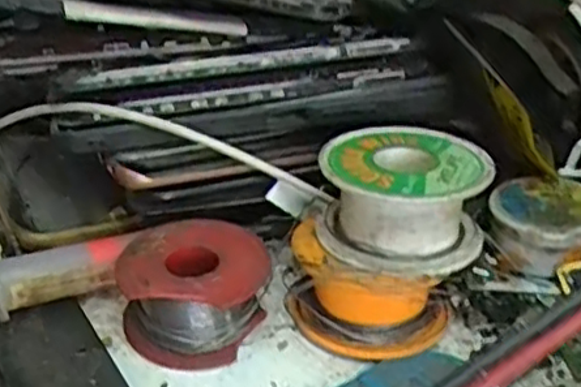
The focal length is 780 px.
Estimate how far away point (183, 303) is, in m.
0.259
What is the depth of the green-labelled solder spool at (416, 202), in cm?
25.7
